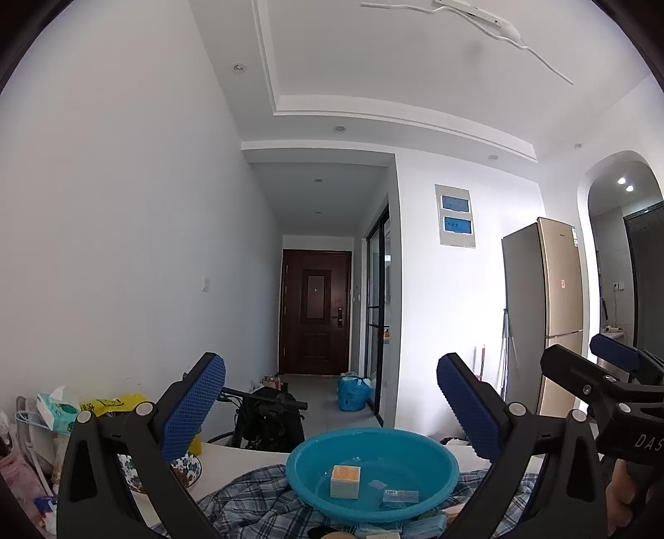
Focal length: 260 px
The patterned bowl located at (187,467) is at a depth of 1.2 feet.
The real-world distance between the blue plastic basin located at (432,456) and the patterned bowl located at (187,467) is approximately 1.8 feet.
Measured from the camera, the blue plastic basin located at (432,456) is 1.4 feet away.
The distance between the lens and the spot at pixel (208,148) is 4.1 feet.
